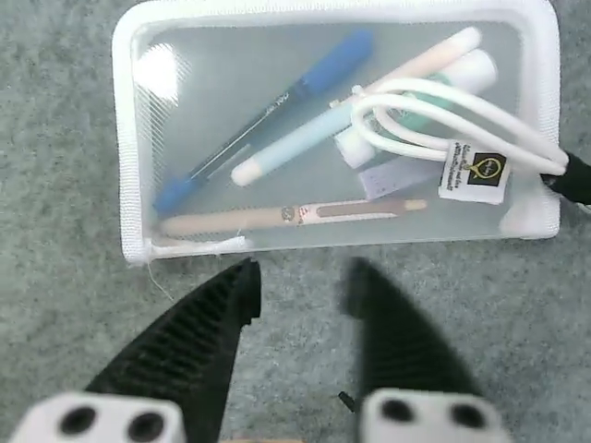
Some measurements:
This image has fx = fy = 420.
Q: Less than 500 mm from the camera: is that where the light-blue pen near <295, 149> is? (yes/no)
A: yes
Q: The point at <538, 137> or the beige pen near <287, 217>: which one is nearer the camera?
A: point at <538, 137>
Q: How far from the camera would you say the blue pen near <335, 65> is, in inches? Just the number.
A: 8.5
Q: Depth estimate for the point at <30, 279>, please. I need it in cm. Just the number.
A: 23.0
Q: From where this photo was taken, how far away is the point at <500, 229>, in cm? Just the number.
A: 22.7
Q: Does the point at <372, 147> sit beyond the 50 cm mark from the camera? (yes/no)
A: no
